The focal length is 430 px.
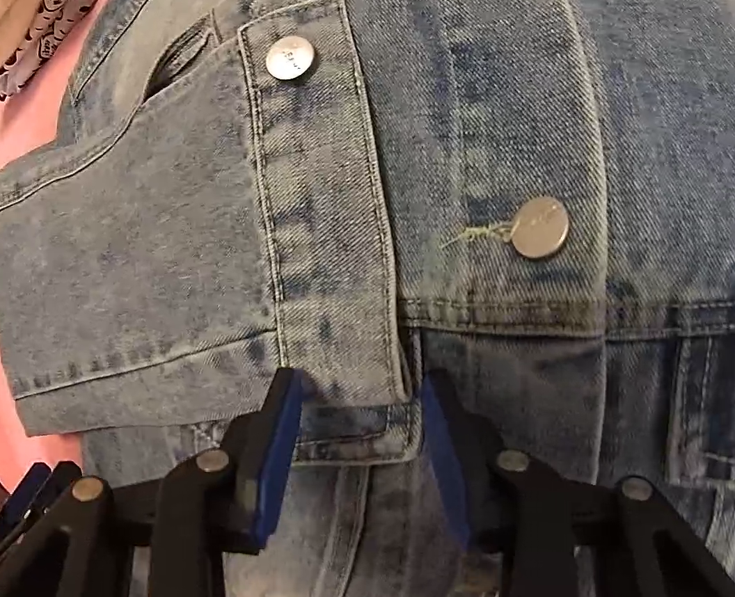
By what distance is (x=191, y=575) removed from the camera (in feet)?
0.17

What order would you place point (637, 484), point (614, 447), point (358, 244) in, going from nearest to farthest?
point (637, 484)
point (614, 447)
point (358, 244)

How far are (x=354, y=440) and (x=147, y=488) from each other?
0.07m

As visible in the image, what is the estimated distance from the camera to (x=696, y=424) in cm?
8.1

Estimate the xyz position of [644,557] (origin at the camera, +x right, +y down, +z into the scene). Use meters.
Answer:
(0.047, 0.045, 0.051)

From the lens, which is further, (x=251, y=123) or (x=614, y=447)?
(x=251, y=123)

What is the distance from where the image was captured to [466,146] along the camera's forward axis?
106mm

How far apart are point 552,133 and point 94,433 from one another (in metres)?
0.28

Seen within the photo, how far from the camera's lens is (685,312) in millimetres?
82

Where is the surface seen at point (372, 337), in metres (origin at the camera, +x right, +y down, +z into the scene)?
(0.001, 0.011, 0.122)

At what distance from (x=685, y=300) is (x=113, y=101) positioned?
0.26 m

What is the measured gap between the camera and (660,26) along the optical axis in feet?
0.26

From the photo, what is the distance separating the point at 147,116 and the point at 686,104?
0.21m

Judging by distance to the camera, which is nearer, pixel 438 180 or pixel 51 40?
pixel 438 180

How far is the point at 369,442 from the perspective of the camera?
12.5 cm

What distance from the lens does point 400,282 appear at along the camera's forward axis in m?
0.12

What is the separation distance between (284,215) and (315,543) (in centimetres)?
11.6

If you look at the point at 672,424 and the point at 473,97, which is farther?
the point at 473,97

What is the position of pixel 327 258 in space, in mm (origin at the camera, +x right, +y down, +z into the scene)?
(-12, -12, 127)

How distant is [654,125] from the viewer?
84mm

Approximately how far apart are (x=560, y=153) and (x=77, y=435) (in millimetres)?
322

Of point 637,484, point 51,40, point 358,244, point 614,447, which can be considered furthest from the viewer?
point 51,40

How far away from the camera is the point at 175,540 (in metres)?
0.06
